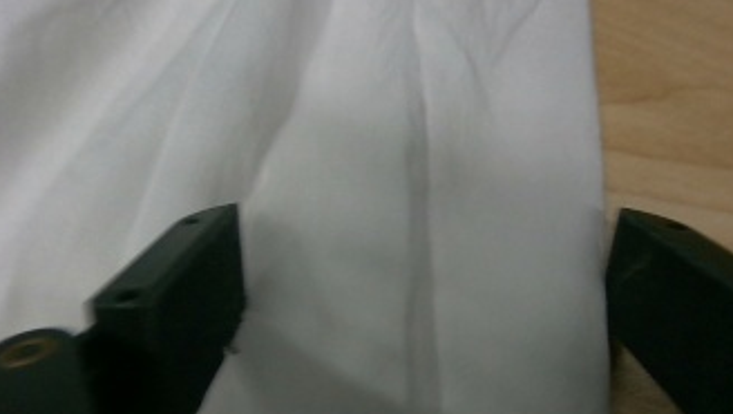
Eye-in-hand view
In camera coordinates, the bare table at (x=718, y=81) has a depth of 13.1 cm.
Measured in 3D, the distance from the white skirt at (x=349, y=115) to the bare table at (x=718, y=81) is 10.2 cm.
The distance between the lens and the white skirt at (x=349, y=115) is 12.1 cm.
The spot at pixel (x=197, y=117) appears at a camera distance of 13.7 cm.
